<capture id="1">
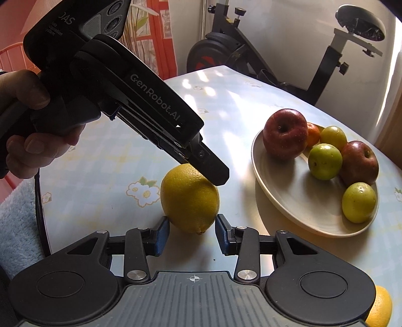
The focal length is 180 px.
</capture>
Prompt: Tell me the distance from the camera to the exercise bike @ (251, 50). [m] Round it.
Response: 0.70

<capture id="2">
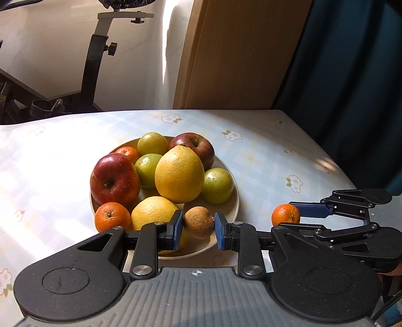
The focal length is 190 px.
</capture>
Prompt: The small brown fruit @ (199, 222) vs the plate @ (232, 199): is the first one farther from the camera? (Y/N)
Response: N

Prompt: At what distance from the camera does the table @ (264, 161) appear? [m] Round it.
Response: 0.35

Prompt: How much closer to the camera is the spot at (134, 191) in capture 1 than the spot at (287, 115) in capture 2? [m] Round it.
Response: 0.36

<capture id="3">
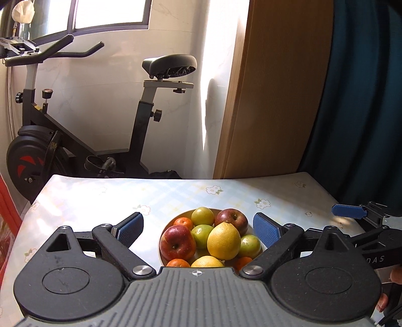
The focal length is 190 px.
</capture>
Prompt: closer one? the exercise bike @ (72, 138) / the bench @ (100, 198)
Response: bench

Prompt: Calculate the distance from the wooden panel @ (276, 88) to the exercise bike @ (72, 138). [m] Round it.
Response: 0.81

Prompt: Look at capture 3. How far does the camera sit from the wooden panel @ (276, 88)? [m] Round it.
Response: 0.44

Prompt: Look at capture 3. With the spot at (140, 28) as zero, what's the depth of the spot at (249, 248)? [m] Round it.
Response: -0.44

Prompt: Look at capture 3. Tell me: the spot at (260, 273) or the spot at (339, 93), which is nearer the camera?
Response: spot at (260, 273)

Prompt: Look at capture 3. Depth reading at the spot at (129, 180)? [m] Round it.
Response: 0.50

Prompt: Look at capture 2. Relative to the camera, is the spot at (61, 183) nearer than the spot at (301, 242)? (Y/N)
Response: N

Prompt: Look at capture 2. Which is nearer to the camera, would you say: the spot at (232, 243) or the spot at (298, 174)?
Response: spot at (232, 243)

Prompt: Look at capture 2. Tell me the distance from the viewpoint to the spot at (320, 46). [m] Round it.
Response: 0.39

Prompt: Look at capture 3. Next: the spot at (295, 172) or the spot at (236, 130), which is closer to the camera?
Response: spot at (236, 130)

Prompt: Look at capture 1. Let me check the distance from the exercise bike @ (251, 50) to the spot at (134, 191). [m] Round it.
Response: 0.84

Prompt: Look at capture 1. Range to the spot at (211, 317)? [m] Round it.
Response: 0.04

